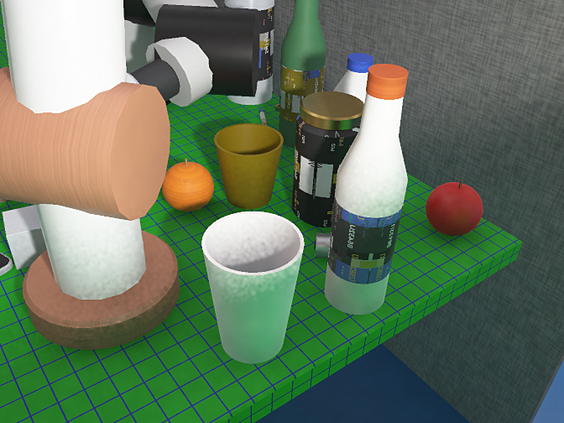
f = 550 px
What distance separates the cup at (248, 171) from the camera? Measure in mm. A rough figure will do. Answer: 624
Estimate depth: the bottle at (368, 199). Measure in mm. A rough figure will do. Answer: 453
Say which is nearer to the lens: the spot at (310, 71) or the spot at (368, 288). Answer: spot at (368, 288)
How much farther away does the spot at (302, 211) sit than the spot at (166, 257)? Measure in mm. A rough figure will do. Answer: 98
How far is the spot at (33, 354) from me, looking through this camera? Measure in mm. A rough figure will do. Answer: 478
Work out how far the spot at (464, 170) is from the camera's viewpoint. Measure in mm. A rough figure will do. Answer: 1053
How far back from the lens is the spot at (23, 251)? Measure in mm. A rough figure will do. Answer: 556
